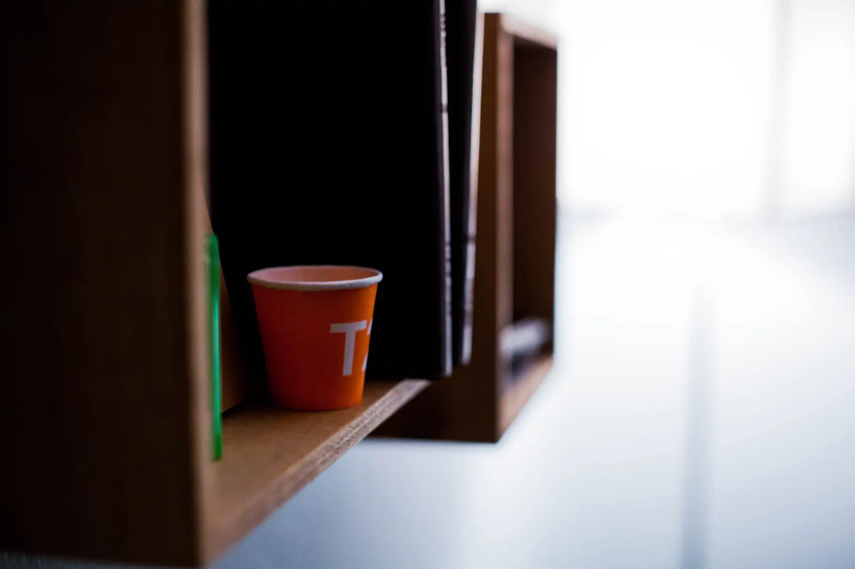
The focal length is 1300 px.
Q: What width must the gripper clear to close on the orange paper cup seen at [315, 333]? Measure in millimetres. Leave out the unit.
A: 65
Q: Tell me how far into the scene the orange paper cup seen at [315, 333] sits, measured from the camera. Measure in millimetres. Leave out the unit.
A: 584
